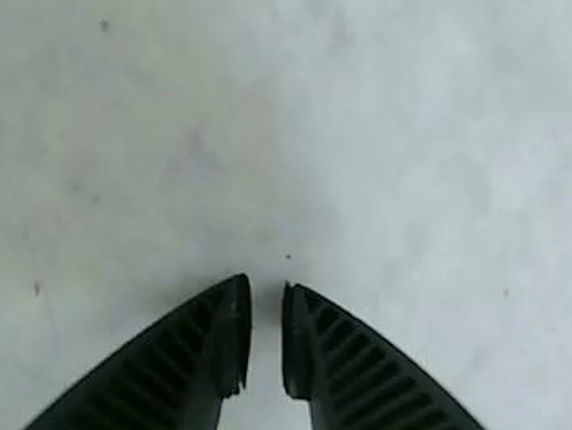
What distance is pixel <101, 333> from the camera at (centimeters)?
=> approximately 13.9 centimeters
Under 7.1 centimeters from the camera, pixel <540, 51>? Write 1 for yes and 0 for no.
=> 0
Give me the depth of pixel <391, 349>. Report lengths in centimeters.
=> approximately 11.2 centimeters
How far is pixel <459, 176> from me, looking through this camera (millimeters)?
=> approximately 133 millimeters
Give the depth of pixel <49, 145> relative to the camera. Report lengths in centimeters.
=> approximately 12.9 centimeters
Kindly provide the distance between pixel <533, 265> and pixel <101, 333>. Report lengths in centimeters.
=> approximately 8.3 centimeters
